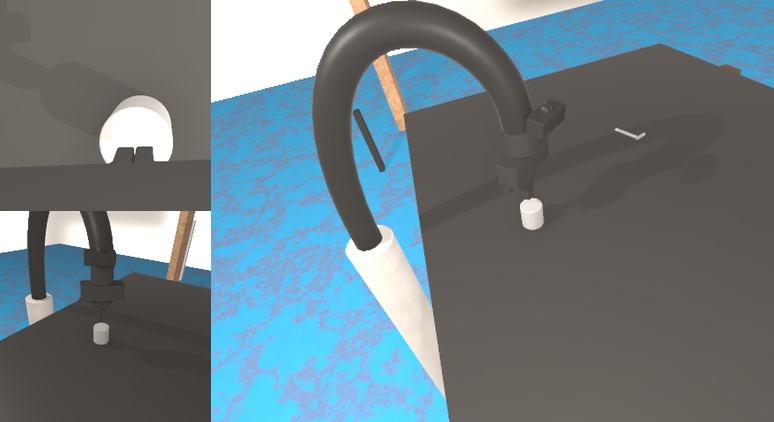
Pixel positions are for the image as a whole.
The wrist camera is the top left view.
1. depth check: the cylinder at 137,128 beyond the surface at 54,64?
No.
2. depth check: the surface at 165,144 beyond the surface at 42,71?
No.
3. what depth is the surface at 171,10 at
19.8cm.
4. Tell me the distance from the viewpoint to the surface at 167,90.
20.7cm.
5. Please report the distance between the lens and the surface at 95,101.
21.6cm.
